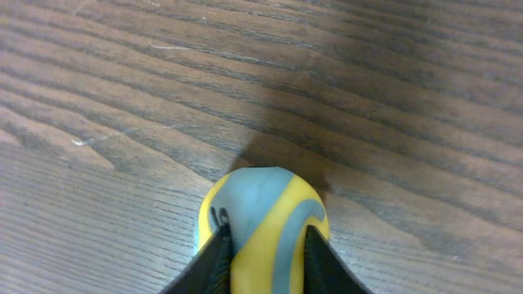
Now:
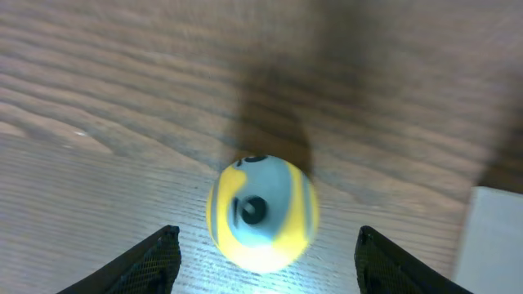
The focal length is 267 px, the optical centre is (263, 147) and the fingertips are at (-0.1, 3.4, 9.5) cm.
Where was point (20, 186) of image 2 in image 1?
[13, 202]
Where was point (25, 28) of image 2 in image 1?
[17, 14]
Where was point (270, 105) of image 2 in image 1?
[309, 112]
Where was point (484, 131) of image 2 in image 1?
out of view
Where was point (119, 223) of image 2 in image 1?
[121, 252]
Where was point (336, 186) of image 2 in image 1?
[397, 225]
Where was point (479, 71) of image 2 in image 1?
out of view
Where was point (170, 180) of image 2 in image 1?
[181, 204]
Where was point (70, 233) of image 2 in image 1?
[68, 260]
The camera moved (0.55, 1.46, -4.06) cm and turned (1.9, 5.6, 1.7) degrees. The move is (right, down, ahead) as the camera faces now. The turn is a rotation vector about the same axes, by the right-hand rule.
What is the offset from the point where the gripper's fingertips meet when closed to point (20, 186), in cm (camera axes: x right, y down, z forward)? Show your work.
Same point in image 1: (13, 202)
Lens distortion: small
Without the rotation = (13, 202) rotated by (-1.9, -5.6, -1.7) degrees = (-41, 226)
Parallax in x = -41 − 20 = -61 px
Pixels from centre = -41 − 263 = -304 px
Depth = (focal length × move right − pixels from centre × move ahead) / parallax = (267 × 0.55 − (-304) × (-4.06)) / (-61) = (146.85 − 1234.24) / (-61) = -1087.39 / (-61) = 17.8 cm
Right of the camera ≈ -16.4 cm
Down from the camera ≈ 2.6 cm
From the fingertips = (right, down, depth) − fingertips = (-16.4, 2.6, 17.8) − (-0.1, 3.4, 9.5) = (-16.3, -0.8, 8.3) cm
Is that point where the fingertips would close? no
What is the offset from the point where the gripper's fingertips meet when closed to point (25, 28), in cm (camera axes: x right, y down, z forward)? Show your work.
Same point in image 1: (17, 14)
Lens distortion: small
Without the rotation = (17, 14) rotated by (-1.9, -5.6, -1.7) degrees = (-36, 20)
Parallax in x = -36 − 25 = -61 px
Pixels from centre = -36 − 263 = -299 px
Depth = (focal length × move right − pixels from centre × move ahead) / parallax = (267 × 0.55 − (-299) × (-4.06)) / (-61) = (146.85 − 1213.94) / (-61) = -1067.09 / (-61) = 17.5 cm
Right of the camera ≈ -15.8 cm
Down from the camera ≈ -7.9 cm
From the fingertips = (right, down, depth) − fingertips = (-15.8, -7.9, 17.5) − (-0.1, 3.4, 9.5) = (-15.7, -11.3, 8.0) cm
Is that point where the fingertips would close? no
